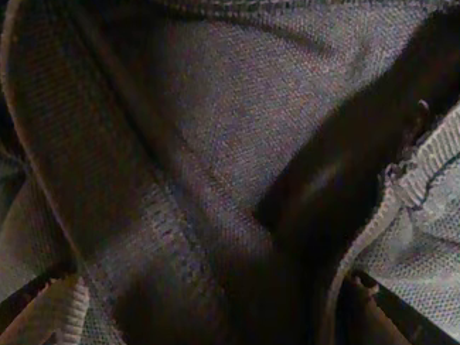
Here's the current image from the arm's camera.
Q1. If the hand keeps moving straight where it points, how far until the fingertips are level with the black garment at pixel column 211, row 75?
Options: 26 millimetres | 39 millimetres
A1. 39 millimetres

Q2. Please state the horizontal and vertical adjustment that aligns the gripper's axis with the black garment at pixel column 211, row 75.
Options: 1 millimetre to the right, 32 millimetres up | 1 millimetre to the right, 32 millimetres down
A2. 1 millimetre to the right, 32 millimetres up

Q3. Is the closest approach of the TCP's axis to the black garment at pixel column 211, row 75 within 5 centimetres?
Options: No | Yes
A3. Yes

